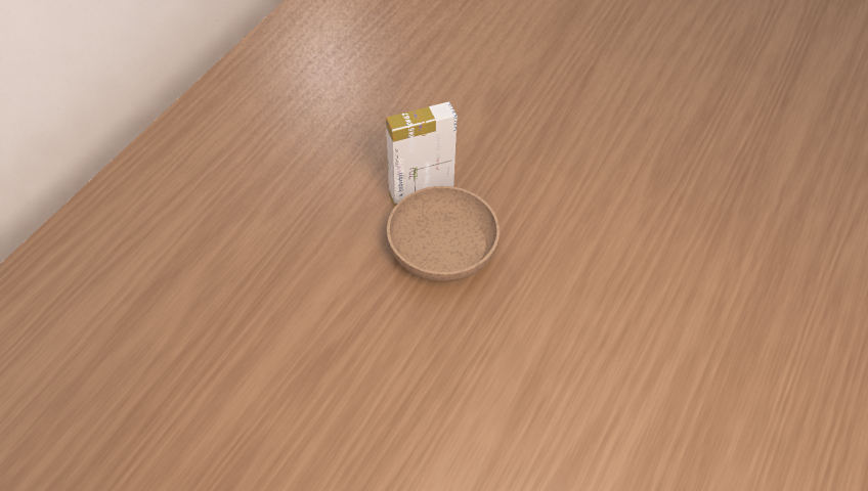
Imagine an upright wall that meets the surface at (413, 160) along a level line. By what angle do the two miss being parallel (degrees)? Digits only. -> 0
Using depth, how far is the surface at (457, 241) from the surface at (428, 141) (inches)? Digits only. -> 4.8
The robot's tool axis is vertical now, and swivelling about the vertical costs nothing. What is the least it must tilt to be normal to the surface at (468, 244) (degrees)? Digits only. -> 0
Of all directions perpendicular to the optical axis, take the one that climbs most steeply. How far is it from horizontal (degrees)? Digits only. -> 37
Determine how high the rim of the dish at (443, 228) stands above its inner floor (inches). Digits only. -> 1.1
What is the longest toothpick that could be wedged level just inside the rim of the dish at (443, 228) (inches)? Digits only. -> 4.7
